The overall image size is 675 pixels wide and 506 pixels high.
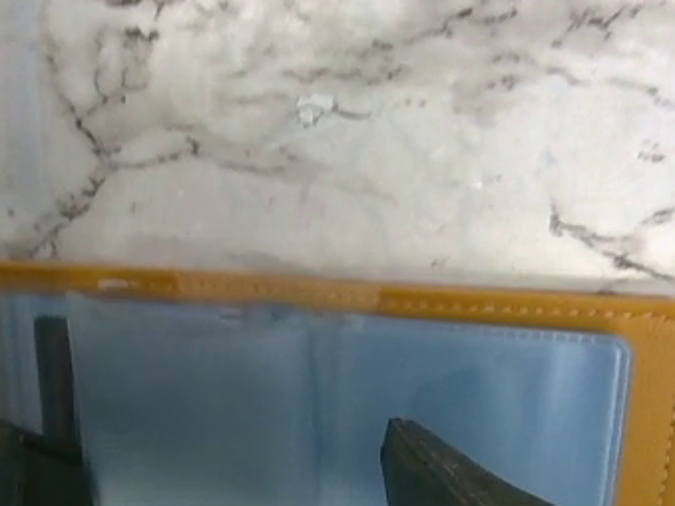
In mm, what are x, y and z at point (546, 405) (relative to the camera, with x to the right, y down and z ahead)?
(40, 30, 156)

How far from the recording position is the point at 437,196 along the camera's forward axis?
6.12 inches

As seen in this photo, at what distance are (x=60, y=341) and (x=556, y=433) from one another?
0.10m

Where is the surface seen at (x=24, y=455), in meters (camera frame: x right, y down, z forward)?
(-0.063, 0.040, 0.148)

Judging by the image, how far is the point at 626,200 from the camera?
151mm

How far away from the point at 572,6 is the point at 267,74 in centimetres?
5.5

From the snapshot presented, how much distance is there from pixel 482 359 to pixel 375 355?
0.82 inches

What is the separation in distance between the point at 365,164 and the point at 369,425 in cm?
5.2

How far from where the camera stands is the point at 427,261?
158 mm

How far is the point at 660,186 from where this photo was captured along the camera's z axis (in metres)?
0.15

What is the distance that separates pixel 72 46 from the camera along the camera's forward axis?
159 mm

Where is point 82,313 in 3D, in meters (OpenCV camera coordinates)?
(-0.054, 0.013, 0.162)

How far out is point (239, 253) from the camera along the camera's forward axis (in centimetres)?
16.3

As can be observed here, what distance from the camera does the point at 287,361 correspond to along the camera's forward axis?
0.511 feet

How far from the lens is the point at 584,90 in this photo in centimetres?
14.8

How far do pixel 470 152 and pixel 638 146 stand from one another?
0.03 metres

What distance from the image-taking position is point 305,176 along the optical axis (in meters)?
0.16

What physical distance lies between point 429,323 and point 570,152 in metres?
0.04
